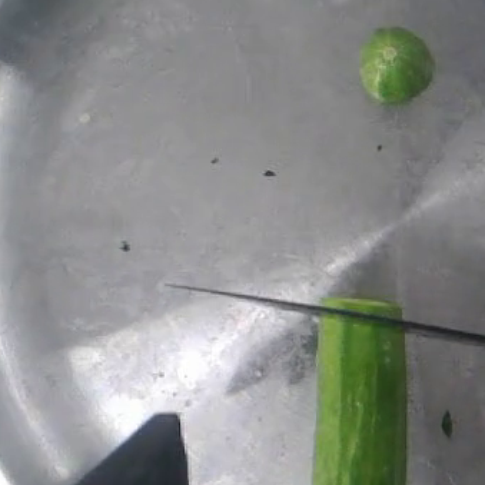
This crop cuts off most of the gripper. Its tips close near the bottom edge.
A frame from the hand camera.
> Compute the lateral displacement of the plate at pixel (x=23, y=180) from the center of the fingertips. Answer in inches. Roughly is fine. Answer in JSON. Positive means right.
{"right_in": -4}
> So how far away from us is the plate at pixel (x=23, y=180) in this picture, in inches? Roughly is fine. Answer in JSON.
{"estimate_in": 8}
